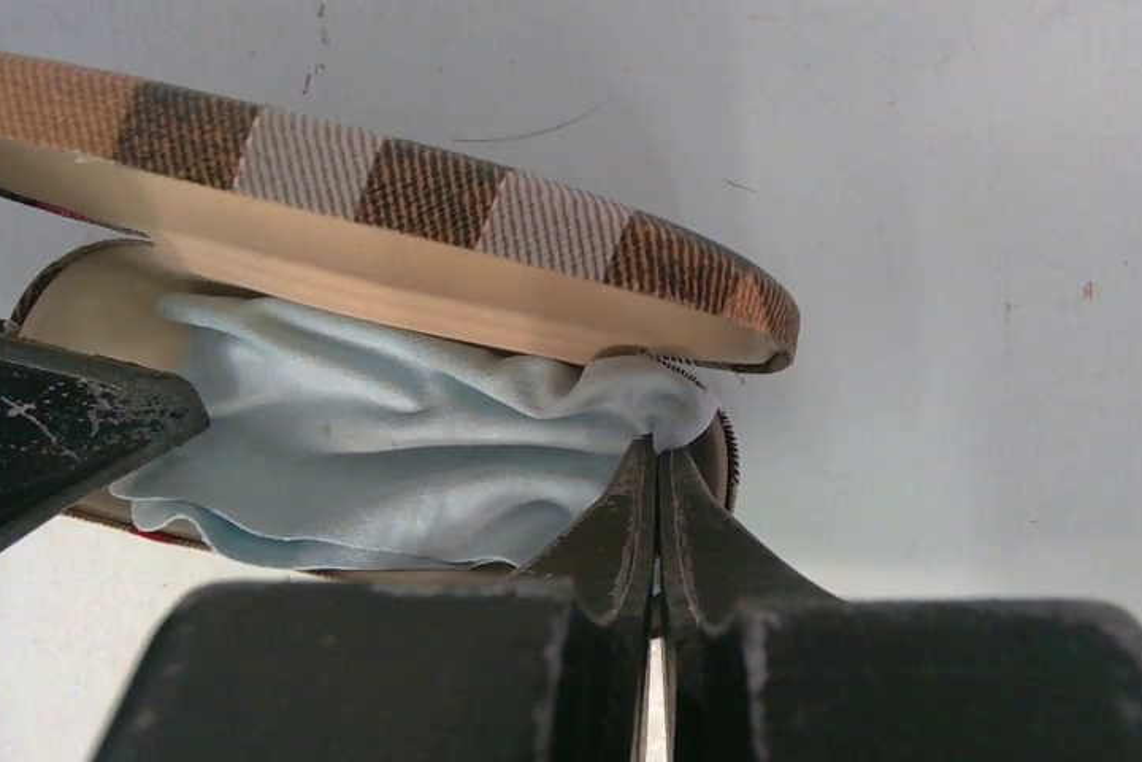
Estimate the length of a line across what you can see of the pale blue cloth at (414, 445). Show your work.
Real size ≈ 5.2 cm
Edges: (395, 567), (431, 338)
Apparent size = √((431 - 395)² + (567 - 338)²) = 232 px
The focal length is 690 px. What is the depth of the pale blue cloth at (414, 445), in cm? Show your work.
Distance from the camera = focal length × real size / apparent size = 690 × 5.2 / 232 = 15.5 cm
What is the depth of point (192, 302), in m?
0.150
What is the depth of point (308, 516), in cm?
14.9
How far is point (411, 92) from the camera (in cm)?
15.8
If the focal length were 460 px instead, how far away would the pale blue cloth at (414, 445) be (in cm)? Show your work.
Distance from the camera = focal length × real size / apparent size = 460 × 5.2 / 232 = 10.3 cm
